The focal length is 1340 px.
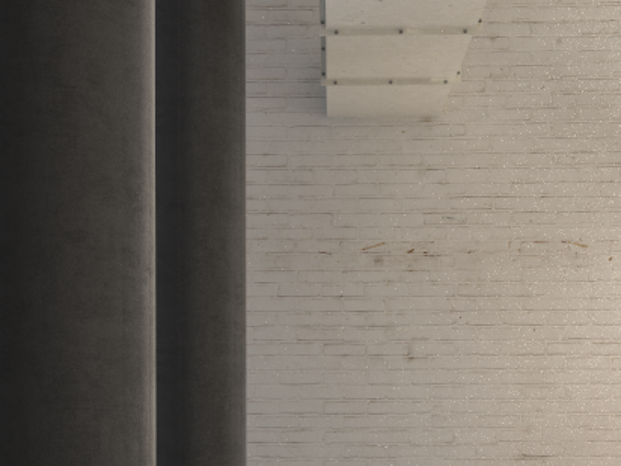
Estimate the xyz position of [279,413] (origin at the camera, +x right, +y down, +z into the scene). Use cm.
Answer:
(-16, 95, 697)

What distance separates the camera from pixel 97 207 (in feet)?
8.56

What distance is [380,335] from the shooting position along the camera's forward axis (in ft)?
23.0

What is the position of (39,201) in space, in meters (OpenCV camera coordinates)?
(-0.51, -0.06, 2.55)

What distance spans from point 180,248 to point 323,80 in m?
1.16

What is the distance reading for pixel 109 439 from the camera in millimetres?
2578

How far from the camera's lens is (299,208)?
23.3ft

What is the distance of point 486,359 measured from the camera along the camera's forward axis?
6.99 meters

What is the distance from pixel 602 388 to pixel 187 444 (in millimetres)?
2484

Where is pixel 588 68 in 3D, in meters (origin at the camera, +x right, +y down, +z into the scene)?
(1.46, -0.85, 7.15)

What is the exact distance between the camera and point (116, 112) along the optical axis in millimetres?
2666

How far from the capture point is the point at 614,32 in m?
7.17

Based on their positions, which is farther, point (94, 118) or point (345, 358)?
point (345, 358)

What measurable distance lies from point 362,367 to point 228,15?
208 centimetres

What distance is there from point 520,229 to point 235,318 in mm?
1982

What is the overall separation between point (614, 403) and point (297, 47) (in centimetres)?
250

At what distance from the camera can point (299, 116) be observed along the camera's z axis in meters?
7.15

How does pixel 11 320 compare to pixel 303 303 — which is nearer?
pixel 11 320

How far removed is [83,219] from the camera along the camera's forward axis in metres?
2.59

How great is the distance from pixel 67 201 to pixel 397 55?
3401 millimetres

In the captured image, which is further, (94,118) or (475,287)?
(475,287)
